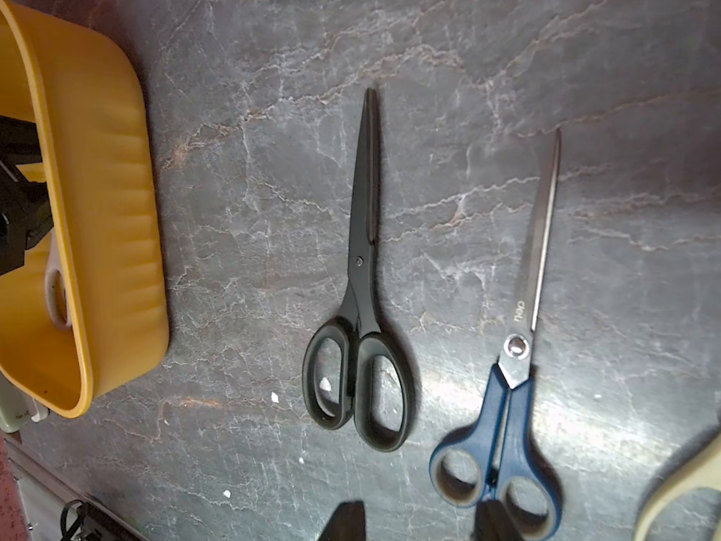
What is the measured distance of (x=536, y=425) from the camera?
0.177 meters

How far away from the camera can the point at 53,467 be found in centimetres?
54.3

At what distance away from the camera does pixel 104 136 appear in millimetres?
269

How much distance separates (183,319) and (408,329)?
0.627ft

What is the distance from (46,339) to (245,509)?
8.37 inches

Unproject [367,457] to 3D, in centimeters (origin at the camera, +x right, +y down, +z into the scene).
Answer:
(0.5, 10.6, 24.3)

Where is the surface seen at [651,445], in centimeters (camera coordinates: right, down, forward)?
(12.1, 6.8, 15.0)

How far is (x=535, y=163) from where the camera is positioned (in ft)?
0.524

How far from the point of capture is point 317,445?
0.265 m

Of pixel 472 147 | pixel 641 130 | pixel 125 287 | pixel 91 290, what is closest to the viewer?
pixel 641 130

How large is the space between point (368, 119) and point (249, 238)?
111mm

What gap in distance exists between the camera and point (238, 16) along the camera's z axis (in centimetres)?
23.6

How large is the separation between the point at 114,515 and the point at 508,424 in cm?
48.4

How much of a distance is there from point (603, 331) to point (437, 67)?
0.125 metres

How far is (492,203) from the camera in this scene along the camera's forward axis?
17.3cm

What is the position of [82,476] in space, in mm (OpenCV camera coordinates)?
(-311, 220, 497)

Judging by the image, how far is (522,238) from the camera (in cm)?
16.7

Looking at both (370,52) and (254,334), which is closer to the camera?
(370,52)

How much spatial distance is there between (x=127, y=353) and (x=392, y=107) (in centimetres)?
24.0

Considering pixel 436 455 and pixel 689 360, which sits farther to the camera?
pixel 436 455

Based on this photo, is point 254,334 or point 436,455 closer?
point 436,455

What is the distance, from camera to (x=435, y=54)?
0.177 m

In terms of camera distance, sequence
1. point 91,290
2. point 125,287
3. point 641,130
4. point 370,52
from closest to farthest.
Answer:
point 641,130
point 370,52
point 91,290
point 125,287
